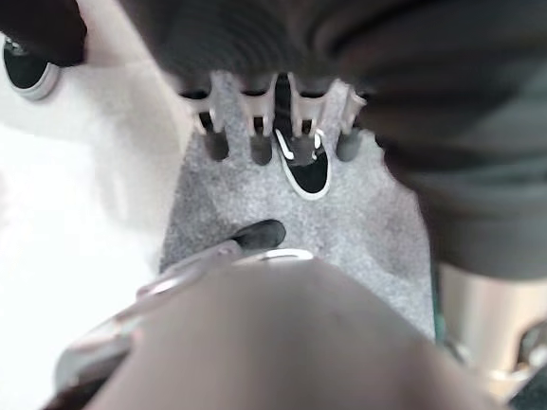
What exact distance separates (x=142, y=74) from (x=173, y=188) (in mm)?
250

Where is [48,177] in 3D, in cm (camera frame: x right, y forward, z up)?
(-45.8, 63.4, 5.4)

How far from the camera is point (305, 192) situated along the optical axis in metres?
0.629

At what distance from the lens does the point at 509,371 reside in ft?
0.249

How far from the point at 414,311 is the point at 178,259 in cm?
51.9

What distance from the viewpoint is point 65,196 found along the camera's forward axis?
2.073ft

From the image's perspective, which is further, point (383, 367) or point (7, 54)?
point (7, 54)

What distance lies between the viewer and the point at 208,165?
2.143ft

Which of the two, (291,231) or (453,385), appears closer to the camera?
(453,385)

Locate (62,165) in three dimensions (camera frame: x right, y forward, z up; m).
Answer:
(-0.433, 0.638, 0.080)

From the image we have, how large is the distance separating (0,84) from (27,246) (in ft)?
1.111

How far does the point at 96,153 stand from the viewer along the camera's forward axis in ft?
2.111

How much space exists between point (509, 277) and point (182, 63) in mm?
89

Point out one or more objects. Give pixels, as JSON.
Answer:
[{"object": "dark ribbed cover", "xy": [257, 22]}]

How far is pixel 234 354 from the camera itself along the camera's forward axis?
4.19 inches

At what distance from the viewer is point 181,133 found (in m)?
0.657

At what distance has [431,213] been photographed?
0.060 metres

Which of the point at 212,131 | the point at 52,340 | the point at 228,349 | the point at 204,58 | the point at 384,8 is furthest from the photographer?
the point at 52,340
